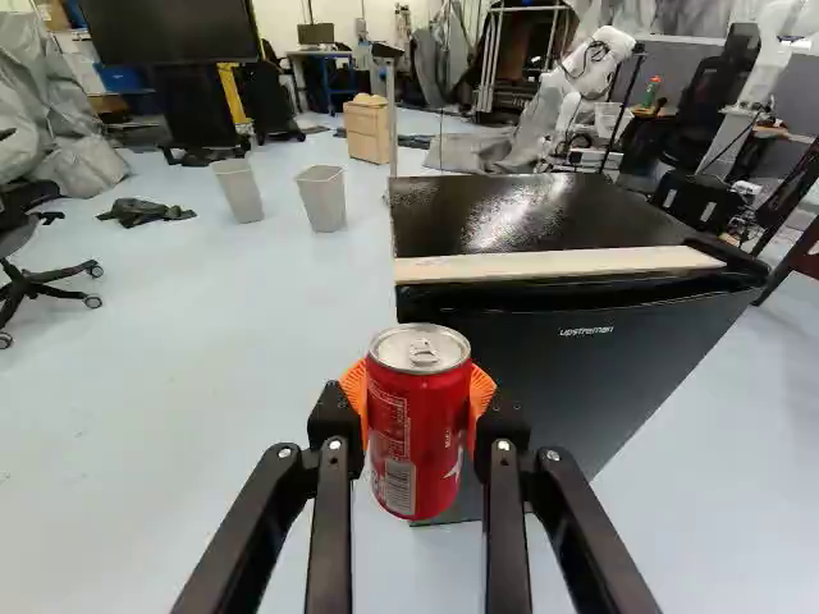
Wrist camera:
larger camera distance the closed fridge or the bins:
bins
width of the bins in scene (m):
0.27
